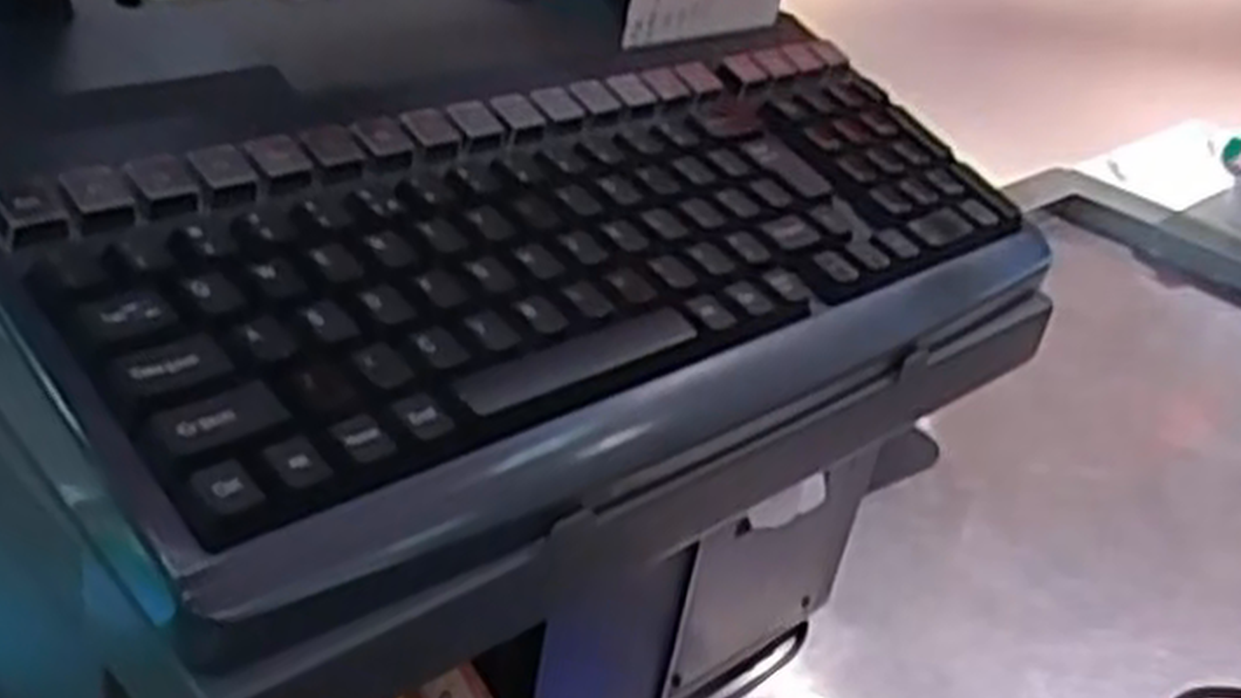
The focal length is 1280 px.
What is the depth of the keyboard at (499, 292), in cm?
42.3
